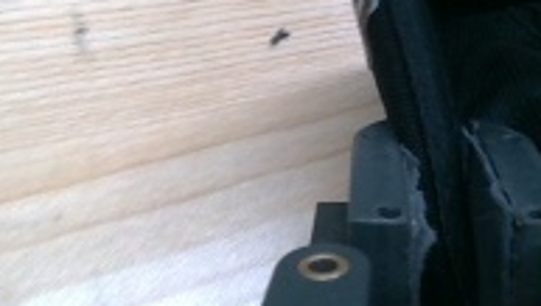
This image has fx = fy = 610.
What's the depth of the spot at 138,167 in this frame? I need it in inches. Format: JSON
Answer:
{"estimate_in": 6}
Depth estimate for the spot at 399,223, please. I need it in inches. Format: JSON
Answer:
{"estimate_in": 3}
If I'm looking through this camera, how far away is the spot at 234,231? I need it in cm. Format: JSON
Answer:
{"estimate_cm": 14}
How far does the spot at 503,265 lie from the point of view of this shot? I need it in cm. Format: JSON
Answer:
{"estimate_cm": 8}
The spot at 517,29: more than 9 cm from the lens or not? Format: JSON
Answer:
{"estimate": true}
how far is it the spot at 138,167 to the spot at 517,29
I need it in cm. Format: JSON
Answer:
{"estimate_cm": 10}
